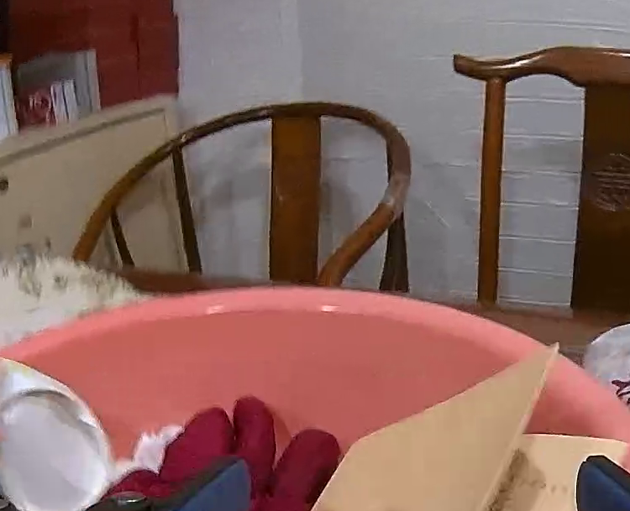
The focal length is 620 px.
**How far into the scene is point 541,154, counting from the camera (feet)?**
4.1 feet

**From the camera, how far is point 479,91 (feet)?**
4.2 feet

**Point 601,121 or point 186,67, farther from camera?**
point 186,67

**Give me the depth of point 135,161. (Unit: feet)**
4.5 feet

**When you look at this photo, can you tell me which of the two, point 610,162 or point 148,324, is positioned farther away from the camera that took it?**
point 610,162

